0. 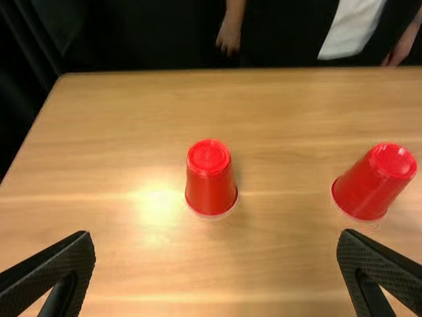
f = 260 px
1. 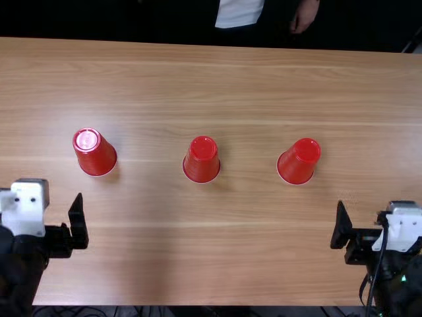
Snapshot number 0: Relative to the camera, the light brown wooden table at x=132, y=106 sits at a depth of 589 millimetres.
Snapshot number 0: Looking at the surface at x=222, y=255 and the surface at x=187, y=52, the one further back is the surface at x=187, y=52.
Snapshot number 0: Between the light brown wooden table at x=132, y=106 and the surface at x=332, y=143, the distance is 441 millimetres.
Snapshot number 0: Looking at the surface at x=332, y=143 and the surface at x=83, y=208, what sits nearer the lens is the surface at x=83, y=208.
